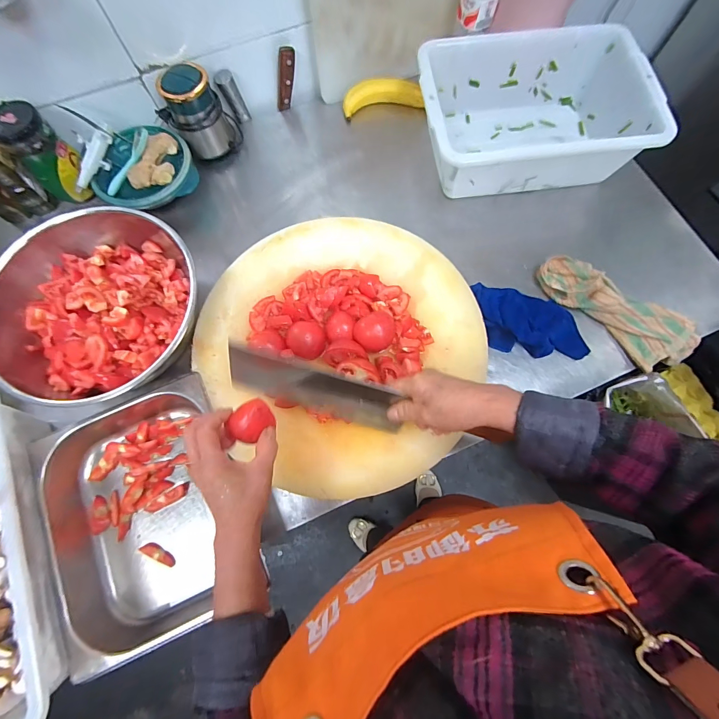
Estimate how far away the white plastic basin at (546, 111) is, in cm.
68.0
